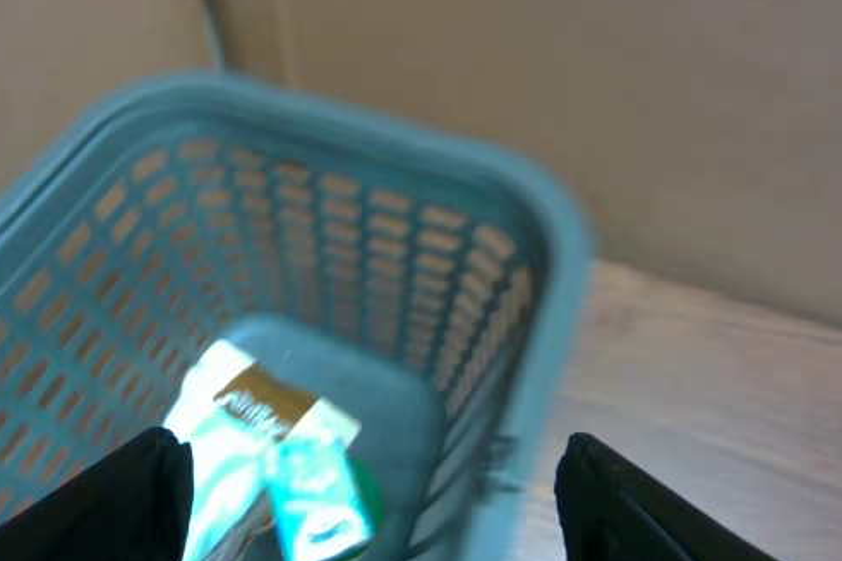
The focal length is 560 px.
**Report the soft teal-and-white Kleenex tissue pack at x=324, y=527's offset above or below the gripper's aim line in the gripper's own frame.
A: up: 21.5 cm
B: down: 21.5 cm**
B

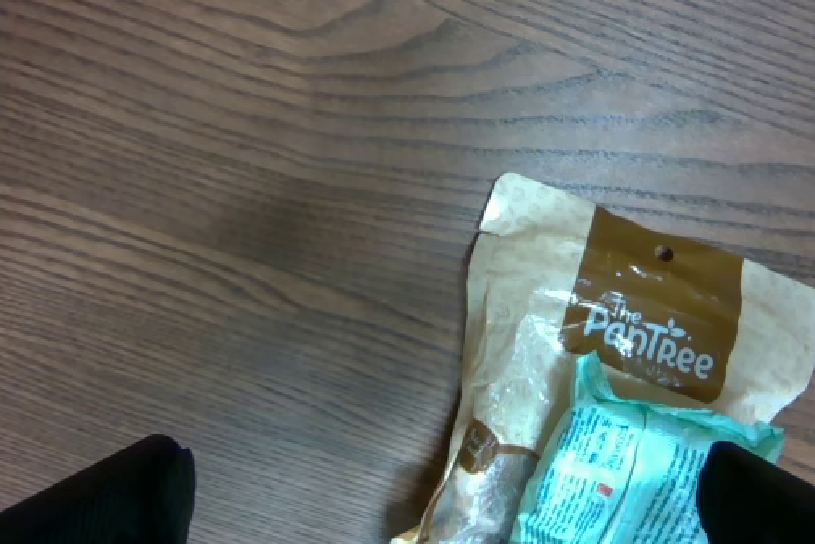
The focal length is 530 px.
**Report the snack bag at x=607, y=517's offset above or below the gripper's aim line in the gripper's own frame.
A: down: 9.5 cm
B: up: 9.5 cm**
A

